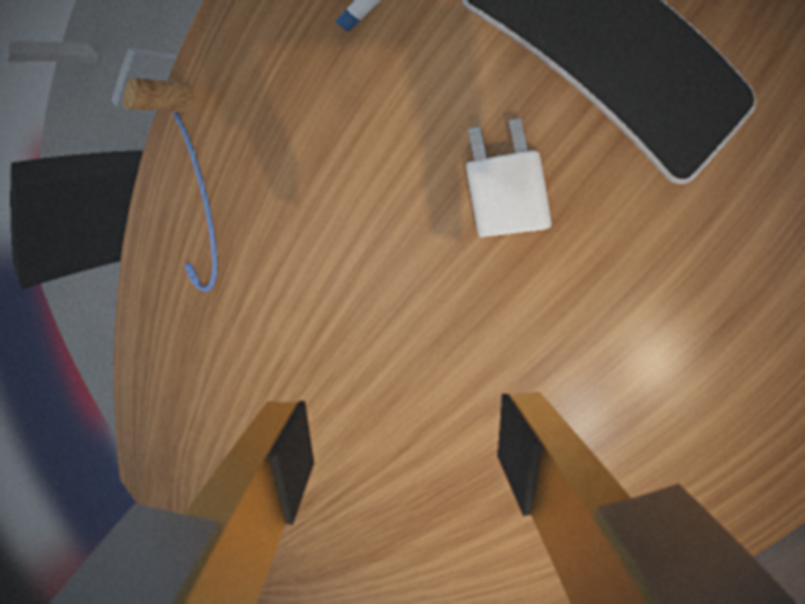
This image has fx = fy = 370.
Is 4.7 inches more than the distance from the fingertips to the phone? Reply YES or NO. NO.
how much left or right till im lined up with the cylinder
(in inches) Left by 8.1 inches.
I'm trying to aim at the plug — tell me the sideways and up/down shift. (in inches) Right by 2.1 inches, up by 3.4 inches.
